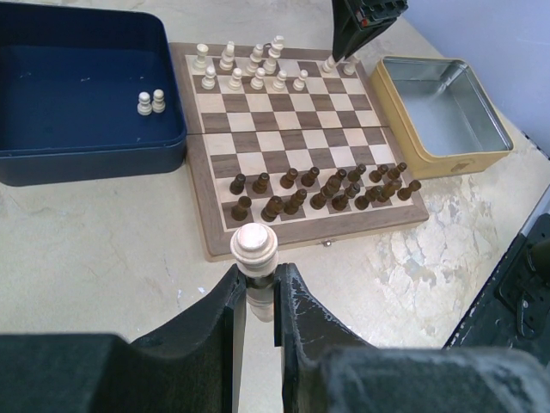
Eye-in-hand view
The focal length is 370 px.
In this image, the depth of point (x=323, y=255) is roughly 43.1 centimeters.
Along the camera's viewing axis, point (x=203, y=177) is 40.2 centimeters out.
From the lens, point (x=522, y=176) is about 60.7 centimeters away.
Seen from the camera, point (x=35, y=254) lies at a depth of 34.5 centimeters.
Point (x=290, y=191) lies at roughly 42.8 centimeters from the camera.
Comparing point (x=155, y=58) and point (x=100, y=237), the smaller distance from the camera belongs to point (x=100, y=237).
